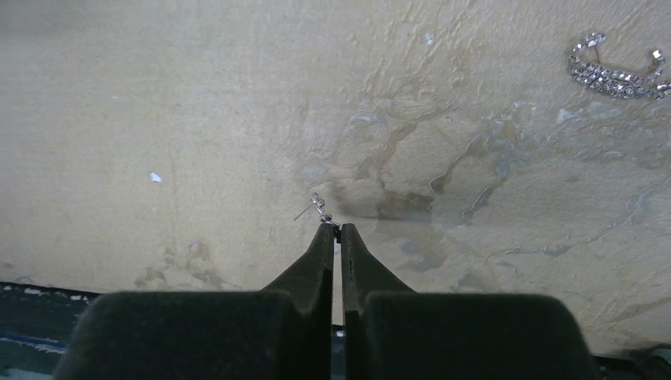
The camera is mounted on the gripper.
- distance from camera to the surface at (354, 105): 13.2 centimetres
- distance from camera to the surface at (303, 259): 10.2 centimetres
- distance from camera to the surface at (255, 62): 13.0 centimetres
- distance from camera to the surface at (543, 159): 13.0 centimetres
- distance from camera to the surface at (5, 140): 17.3 centimetres
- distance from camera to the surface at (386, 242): 16.5 centimetres
